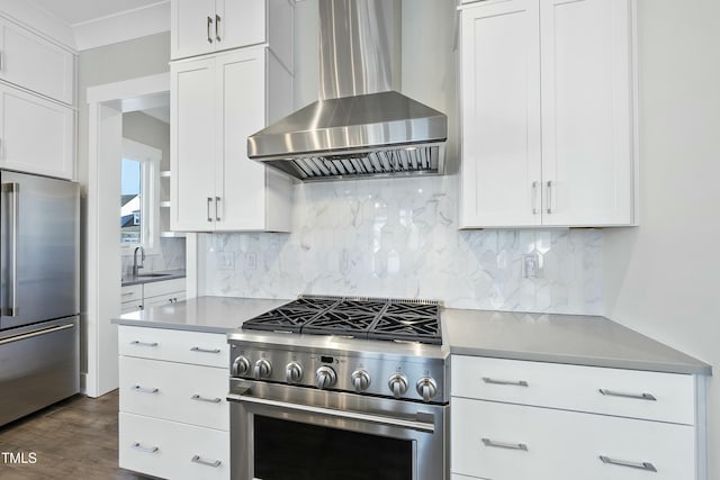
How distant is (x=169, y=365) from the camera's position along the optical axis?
5.55ft

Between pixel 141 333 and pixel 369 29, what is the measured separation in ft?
6.59

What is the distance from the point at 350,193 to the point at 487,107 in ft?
3.08

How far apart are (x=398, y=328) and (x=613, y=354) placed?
782mm

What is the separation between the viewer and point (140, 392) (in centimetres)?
175

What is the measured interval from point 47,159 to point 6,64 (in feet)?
2.22

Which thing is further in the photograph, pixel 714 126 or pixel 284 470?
pixel 284 470

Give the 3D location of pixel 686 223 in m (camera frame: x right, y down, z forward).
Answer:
(1.14, -0.06, 1.17)

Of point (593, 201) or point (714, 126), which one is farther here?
point (593, 201)

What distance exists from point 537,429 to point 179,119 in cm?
243

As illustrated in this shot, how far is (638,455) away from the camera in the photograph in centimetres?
114

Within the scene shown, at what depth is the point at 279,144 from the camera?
63.6 inches

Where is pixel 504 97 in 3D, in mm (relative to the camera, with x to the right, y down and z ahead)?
(669, -661, 1552)

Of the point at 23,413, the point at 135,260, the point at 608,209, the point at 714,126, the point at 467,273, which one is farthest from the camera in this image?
the point at 135,260

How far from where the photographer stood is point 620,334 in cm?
143

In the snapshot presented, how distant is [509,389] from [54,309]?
325 centimetres

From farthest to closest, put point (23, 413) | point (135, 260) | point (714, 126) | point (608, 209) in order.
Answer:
point (135, 260) > point (23, 413) > point (608, 209) > point (714, 126)

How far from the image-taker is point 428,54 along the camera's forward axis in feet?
6.62

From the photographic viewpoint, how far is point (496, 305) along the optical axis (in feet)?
6.30

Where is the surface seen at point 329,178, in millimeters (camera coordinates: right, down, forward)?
(-196, -393, 2127)

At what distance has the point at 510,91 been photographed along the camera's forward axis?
155cm

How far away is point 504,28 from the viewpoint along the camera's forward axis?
1540 mm

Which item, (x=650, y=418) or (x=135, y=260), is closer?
(x=650, y=418)
